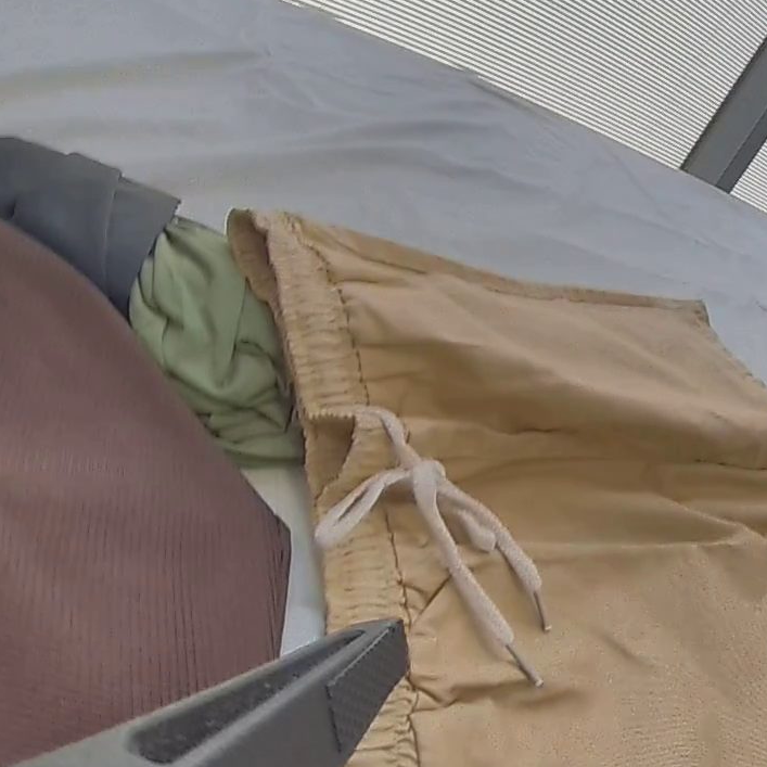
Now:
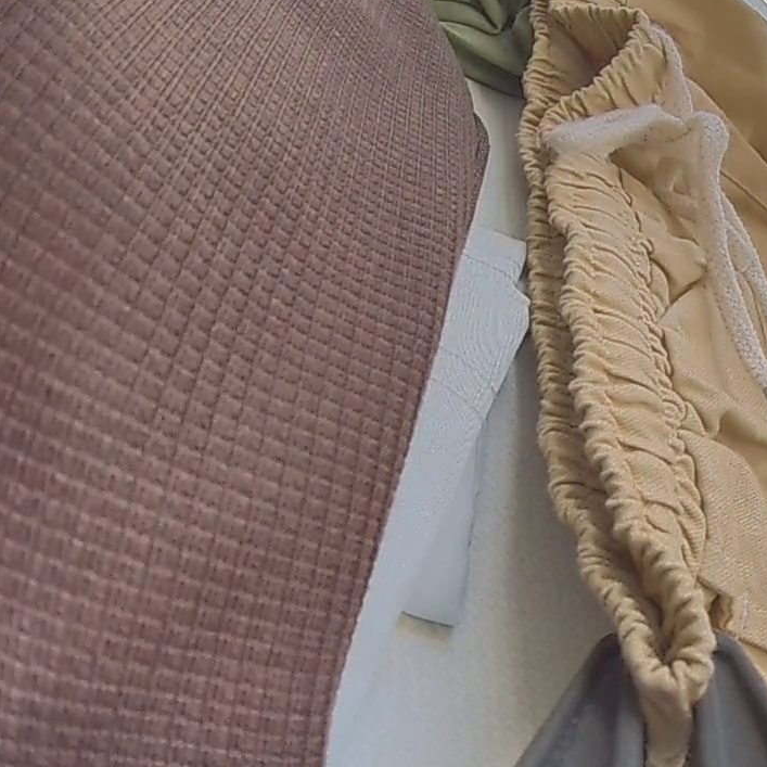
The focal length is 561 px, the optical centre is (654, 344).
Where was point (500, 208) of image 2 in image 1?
[304, 582]
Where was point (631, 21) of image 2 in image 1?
[354, 417]
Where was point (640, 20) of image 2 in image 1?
[362, 410]
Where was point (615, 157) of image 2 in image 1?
[373, 528]
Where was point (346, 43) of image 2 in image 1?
[182, 566]
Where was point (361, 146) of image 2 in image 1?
[211, 635]
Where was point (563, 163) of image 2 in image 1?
[334, 558]
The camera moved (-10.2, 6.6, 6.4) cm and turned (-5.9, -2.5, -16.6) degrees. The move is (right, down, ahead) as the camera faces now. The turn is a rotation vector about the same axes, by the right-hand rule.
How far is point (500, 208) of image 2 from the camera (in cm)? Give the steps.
Same point in image 1: (304, 582)
Lens distortion: too large to triangulate
Depth ≈ 12.7 cm
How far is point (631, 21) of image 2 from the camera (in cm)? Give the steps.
Same point in image 1: (354, 417)
Lens distortion: too large to triangulate
Depth ≈ 14.6 cm
